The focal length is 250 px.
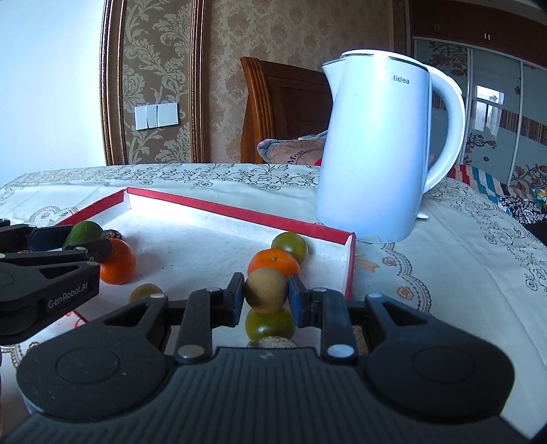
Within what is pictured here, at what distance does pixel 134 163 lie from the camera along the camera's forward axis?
0.865 meters

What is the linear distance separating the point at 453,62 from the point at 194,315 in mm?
3733

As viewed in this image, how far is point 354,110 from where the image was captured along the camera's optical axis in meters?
0.268

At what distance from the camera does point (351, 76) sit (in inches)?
10.05

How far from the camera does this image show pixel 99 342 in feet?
0.168

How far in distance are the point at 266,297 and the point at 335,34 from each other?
1.889 meters

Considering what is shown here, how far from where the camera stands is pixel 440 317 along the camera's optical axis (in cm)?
18.0

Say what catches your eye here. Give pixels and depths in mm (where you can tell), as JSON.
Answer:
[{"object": "brown round fruit", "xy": [266, 289], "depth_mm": 128}, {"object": "small brown fruit", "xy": [145, 291]}]

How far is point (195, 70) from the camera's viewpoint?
2.890 feet

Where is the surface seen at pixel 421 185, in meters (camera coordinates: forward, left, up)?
(0.290, -0.204, 0.040)

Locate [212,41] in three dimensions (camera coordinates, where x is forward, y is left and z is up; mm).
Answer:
(916, 235, 769)

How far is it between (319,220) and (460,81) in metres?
3.436

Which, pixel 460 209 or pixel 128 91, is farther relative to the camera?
pixel 128 91

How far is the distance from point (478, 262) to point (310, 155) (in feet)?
2.699

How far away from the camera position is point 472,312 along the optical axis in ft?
0.584

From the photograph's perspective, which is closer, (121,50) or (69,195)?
(69,195)

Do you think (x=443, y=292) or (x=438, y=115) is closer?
(x=443, y=292)

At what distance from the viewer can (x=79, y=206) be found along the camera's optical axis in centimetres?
35.8
